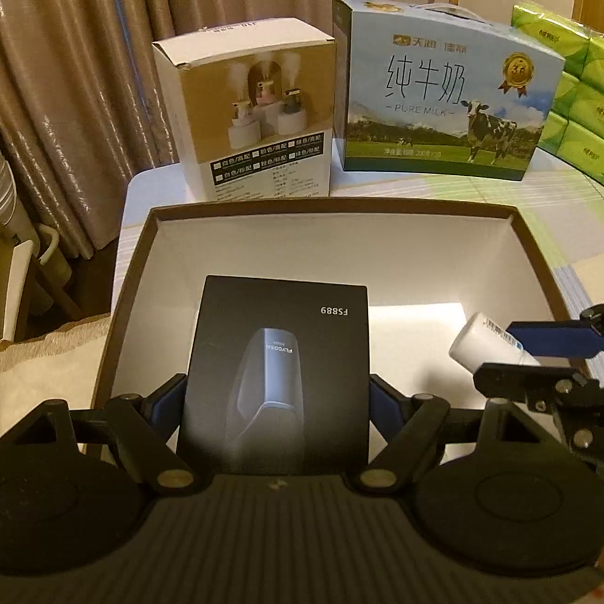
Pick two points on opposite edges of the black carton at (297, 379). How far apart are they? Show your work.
Real span ≈ 7.0 cm
Endpoints: (188, 372), (368, 384)
Span in the image = √((368 − 188)² + (384 − 372)²) = 180 px
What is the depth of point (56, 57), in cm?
75.7
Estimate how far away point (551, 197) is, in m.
0.36
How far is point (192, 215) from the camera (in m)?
0.20
